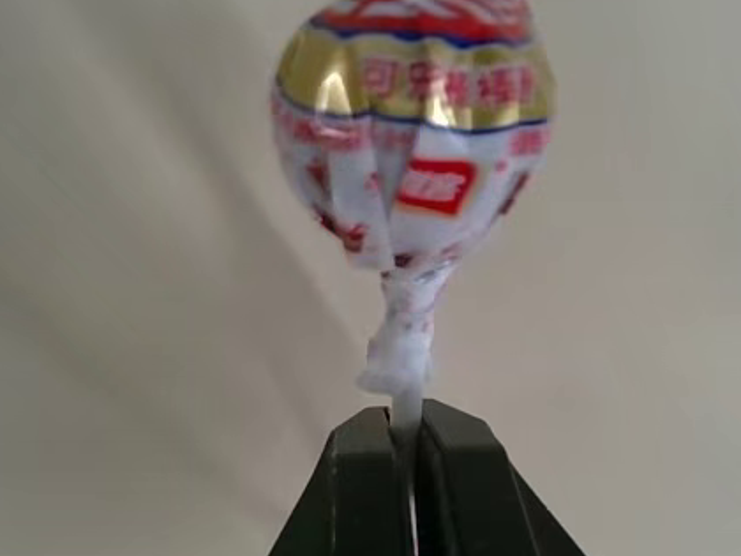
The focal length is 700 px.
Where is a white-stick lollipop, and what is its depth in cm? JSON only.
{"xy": [413, 112], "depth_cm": 7.3}
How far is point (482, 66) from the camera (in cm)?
7.4
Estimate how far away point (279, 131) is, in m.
0.079
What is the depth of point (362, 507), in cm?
7.0
